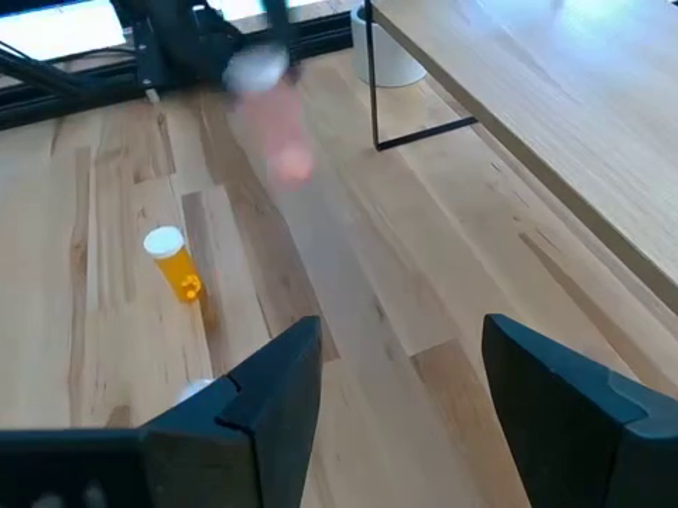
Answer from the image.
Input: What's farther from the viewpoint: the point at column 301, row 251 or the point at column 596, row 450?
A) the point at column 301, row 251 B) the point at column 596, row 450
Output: A
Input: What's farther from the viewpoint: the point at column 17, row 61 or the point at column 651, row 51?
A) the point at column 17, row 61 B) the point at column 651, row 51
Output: A
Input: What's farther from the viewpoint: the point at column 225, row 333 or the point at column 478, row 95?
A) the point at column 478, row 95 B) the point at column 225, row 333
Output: B
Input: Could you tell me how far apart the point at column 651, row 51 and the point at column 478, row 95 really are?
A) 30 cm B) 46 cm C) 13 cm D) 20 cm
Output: C
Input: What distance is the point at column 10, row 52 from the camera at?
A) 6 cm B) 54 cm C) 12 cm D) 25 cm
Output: B
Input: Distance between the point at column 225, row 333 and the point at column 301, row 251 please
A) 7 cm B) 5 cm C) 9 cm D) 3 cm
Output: C
